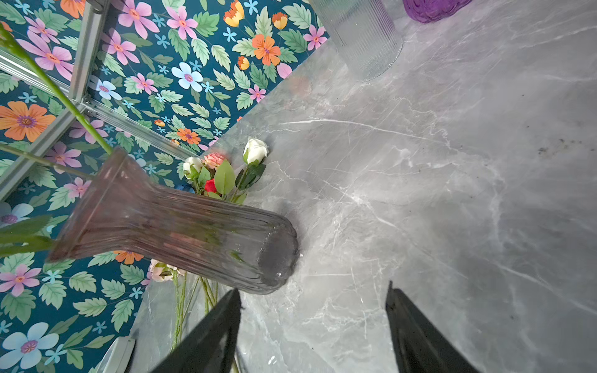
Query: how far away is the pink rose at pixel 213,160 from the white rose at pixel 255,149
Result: The real-world distance between the white rose at pixel 255,149 and the pink rose at pixel 213,160 is approximately 17.7 centimetres.
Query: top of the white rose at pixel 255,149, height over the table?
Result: Measured up from the table, the highest point of the white rose at pixel 255,149 is at 4.5 centimetres.
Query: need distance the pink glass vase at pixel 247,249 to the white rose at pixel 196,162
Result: Between the pink glass vase at pixel 247,249 and the white rose at pixel 196,162, the distance is 40.5 centimetres.
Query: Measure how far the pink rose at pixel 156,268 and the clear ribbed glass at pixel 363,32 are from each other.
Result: The vector from the pink rose at pixel 156,268 to the clear ribbed glass at pixel 363,32 has a length of 63.3 centimetres.
